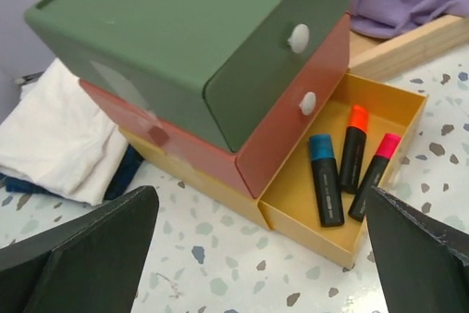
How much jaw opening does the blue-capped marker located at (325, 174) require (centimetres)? 2.6
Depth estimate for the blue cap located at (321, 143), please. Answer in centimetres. 40.6
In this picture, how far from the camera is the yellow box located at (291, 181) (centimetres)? 40.5
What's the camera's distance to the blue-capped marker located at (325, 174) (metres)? 0.383
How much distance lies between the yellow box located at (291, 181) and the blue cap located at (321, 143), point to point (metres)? 0.055
